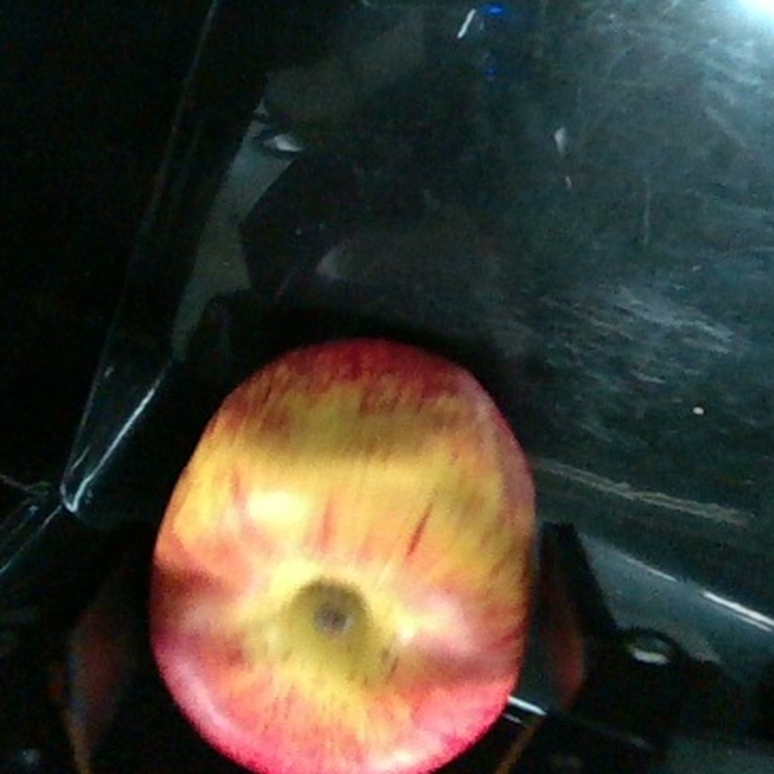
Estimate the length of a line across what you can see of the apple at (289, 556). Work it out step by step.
Physical span ≈ 6.2 cm
Edges: (154, 556), (531, 556)
Span in the image = 531 − 154 = 377 px
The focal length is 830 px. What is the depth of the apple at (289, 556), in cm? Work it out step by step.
Depth = focal length × physical span ÷ span in the image = 830 × 6.2 ÷ 377 = 13.6 cm
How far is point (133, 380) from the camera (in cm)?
19.3
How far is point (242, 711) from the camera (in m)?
0.131
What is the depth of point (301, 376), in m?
0.147
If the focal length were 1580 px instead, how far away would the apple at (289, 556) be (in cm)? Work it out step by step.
Depth = focal length × physical span ÷ span in the image = 1580 × 6.2 ÷ 377 = 26.0 cm
